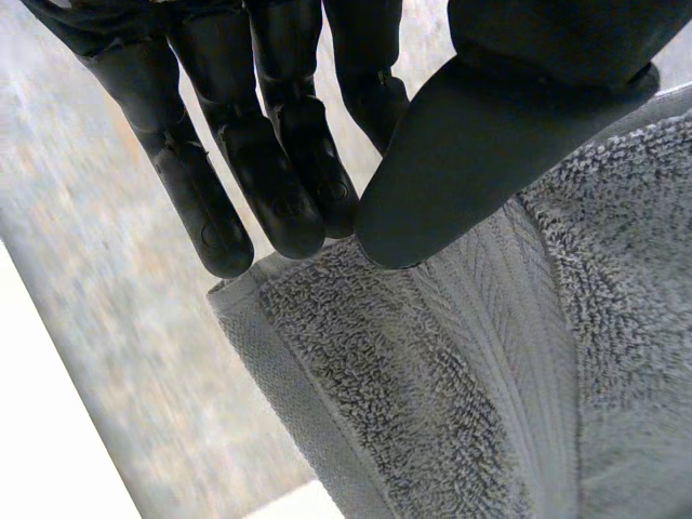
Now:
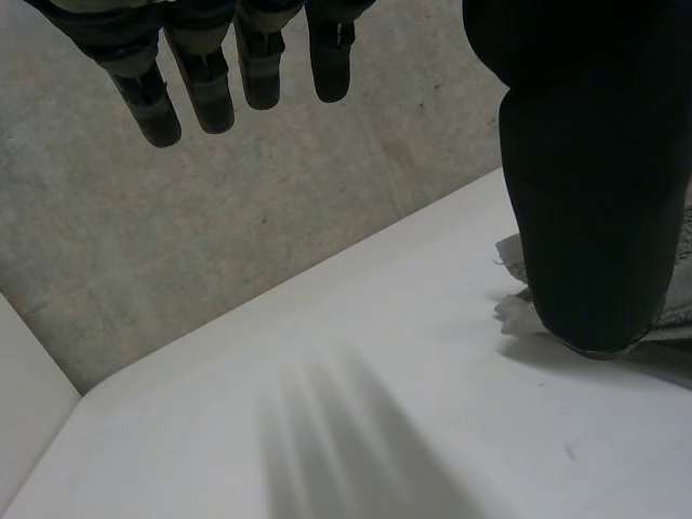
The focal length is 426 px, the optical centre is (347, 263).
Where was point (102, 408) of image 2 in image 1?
out of view
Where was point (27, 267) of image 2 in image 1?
[137, 435]
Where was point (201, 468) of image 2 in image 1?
out of view
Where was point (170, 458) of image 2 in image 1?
out of view
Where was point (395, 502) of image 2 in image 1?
out of view
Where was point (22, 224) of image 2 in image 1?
[138, 395]
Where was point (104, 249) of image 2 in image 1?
[204, 418]
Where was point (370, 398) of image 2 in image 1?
out of view
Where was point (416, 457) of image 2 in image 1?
out of view
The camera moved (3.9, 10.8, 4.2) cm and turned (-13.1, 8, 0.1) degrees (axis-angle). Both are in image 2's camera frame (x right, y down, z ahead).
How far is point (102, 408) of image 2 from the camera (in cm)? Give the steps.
Match in image 1: out of view, so can't triangulate
Estimated depth ≈ 52.1 cm
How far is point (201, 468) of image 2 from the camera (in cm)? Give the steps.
Match in image 1: out of view, so can't triangulate
Estimated depth ≈ 31.2 cm
